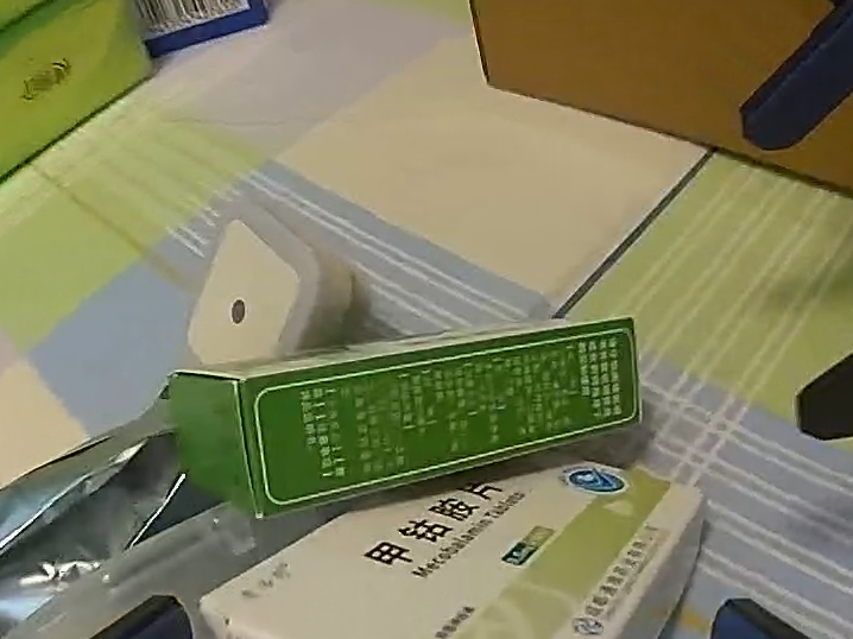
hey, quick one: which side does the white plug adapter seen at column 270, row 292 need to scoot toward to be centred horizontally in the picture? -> Right
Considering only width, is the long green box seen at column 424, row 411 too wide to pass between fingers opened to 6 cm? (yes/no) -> No
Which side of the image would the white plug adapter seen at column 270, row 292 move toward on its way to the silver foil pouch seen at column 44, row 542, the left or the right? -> Left
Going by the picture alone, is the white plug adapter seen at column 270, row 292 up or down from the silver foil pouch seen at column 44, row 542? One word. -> Up
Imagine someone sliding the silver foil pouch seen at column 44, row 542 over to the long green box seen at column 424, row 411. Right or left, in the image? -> Right
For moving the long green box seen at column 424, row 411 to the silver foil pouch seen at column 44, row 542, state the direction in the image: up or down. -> Down
